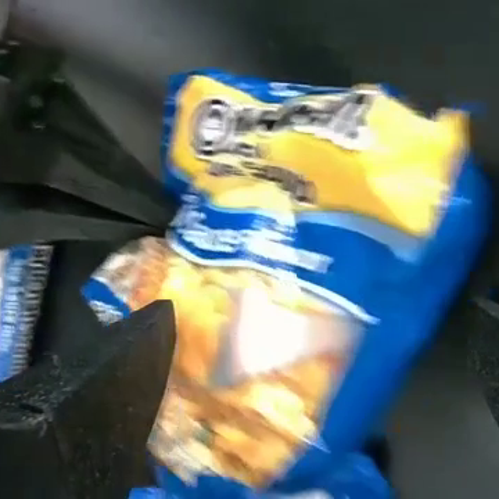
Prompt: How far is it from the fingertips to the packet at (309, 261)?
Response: 18 mm, roughly.

